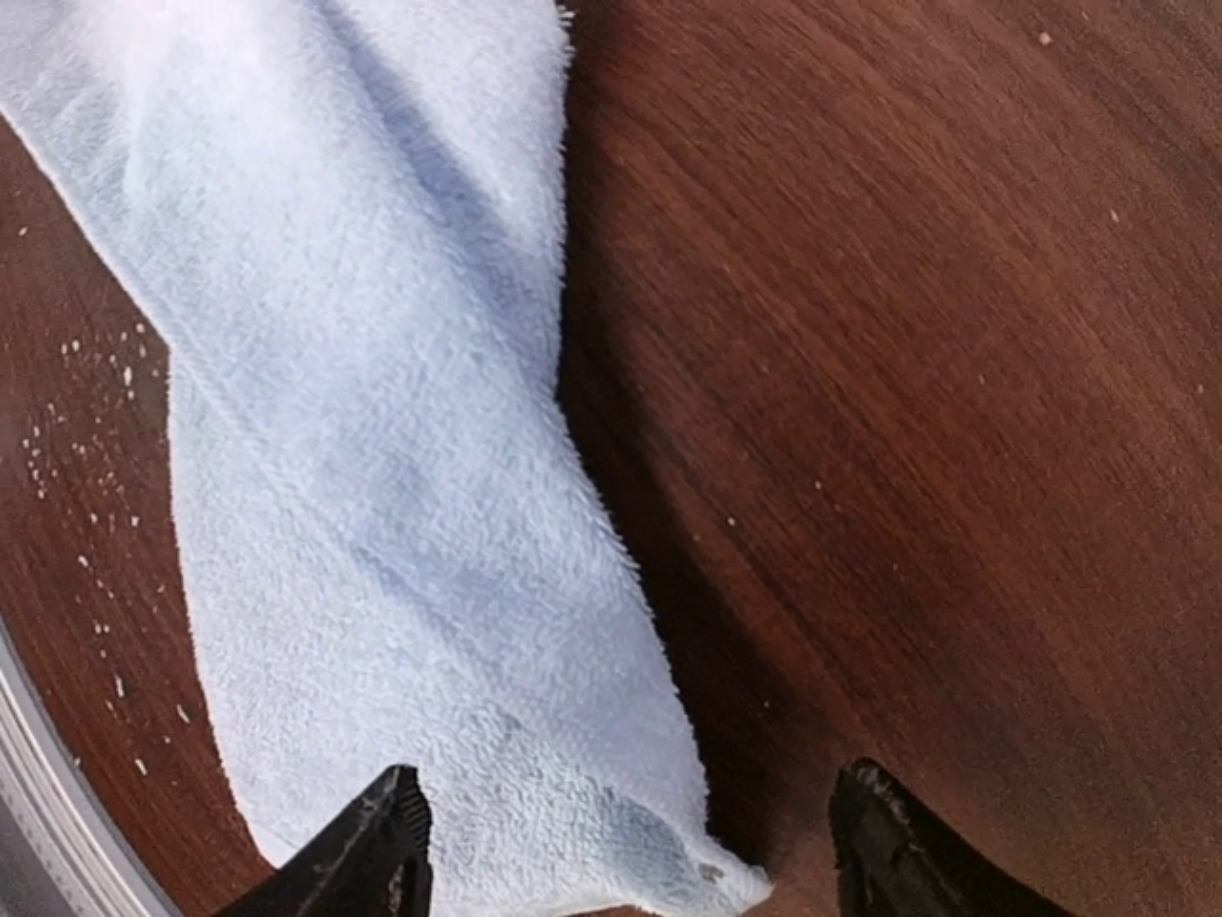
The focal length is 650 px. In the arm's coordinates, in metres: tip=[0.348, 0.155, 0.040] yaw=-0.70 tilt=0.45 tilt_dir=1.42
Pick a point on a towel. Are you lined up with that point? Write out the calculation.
Towel: at (316, 182)
Where the gripper would land: (642, 778)
Offset right in the image ≈ -0.057 m
Offset up in the image ≈ 0.105 m
Image right, in the arm's axes = (cos(yaw), sin(yaw)) = (cos(-0.70), sin(-0.70)) = (0.765, -0.644)
Image up, in the arm's axes = (-sin(yaw), cos(yaw)) = (0.644, 0.765)
Move = offset right × image right + offset up × image up = -0.057 × (0.765, -0.644) + 0.105 × (0.644, 0.765) = (0.024, 0.117) m
New position = tip + move = (0.348, 0.155) + (0.024, 0.117) = (0.372, 0.272) m
Distance to move = √(0.024² + 0.117²) = 0.119 m
Lined up (within 0.02 m)? 0.119 ≥ 0.02, so no
